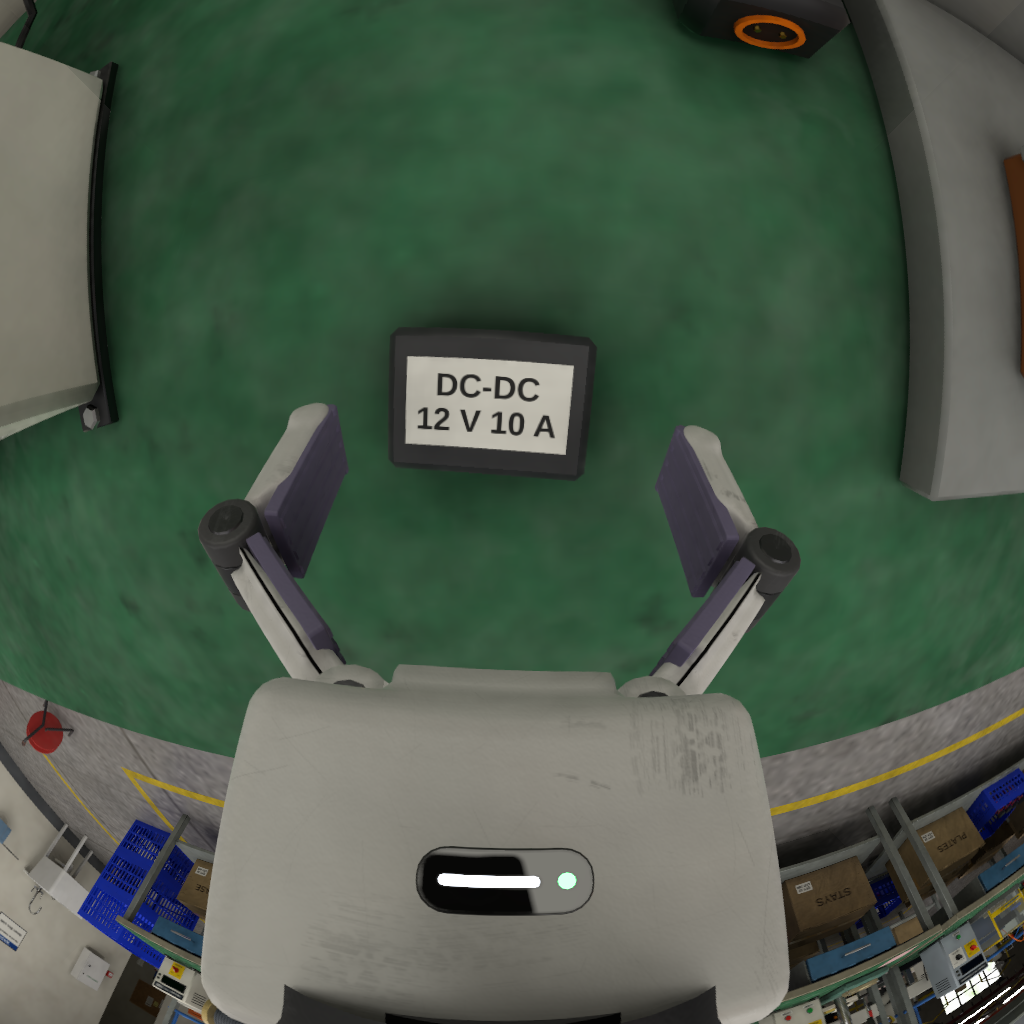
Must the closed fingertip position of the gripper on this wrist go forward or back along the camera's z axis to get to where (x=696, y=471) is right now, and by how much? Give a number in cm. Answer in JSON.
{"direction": "back", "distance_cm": 2.0}

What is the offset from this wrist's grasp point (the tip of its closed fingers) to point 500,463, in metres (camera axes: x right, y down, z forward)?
(-0.002, 0.003, 0.025)

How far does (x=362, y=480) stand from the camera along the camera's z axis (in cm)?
19.4

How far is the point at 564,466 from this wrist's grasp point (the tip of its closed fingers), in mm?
31

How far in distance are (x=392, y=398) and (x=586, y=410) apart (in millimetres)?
66

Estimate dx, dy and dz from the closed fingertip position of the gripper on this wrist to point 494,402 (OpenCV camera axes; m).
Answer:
(-0.004, -0.016, 0.017)

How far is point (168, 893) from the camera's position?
72.71 inches

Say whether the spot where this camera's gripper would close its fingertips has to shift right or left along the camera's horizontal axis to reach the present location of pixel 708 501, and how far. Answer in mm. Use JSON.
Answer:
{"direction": "right", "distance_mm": 50}

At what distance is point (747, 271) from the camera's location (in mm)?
155

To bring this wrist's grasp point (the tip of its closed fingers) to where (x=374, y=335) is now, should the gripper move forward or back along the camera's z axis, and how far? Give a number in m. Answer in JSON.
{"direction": "forward", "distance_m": 0.037}

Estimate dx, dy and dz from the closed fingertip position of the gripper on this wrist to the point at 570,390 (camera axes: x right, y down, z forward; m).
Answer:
(0.021, -0.020, 0.014)

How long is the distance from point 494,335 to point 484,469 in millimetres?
46

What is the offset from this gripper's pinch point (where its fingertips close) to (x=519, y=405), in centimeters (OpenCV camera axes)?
(0.4, -1.5, 1.7)

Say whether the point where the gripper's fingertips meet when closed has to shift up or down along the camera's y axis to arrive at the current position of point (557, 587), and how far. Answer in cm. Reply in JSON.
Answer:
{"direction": "down", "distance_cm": 5.4}

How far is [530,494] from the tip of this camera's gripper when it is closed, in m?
0.060

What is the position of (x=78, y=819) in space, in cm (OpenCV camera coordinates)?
(-412.2, 292.4, 237.0)

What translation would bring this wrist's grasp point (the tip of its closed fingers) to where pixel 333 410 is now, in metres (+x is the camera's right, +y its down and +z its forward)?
(-0.048, -0.008, -0.013)

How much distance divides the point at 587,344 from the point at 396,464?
0.078 m

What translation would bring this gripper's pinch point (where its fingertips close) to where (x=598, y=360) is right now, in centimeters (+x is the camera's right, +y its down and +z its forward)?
(3.5, -3.8, 3.7)

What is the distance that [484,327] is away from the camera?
170mm
